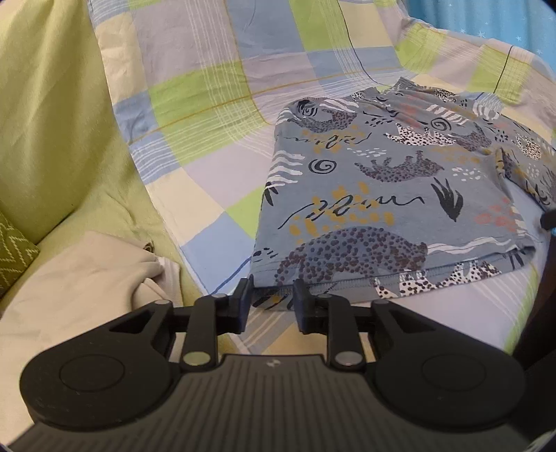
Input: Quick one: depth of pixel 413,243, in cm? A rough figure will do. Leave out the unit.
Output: 19
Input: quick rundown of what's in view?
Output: A grey-blue garment printed with animals and swirls lies on a pastel checked sheet, with the black gripper reaching in from the bottom of the frame. Plain yellow-green fabric and a beige cloth are on the left.
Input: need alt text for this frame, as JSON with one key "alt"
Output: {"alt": "Black gripper at the edge of a grey animal-print garment lying on a pastel checked sheet"}
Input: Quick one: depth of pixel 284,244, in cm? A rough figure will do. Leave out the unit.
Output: 22
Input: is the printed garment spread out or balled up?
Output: It's mostly spread out, with a few creases.
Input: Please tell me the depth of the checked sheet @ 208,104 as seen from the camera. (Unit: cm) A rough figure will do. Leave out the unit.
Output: 39
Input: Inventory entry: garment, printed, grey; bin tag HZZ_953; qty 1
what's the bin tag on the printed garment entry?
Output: The bin tag is HZZ_953.
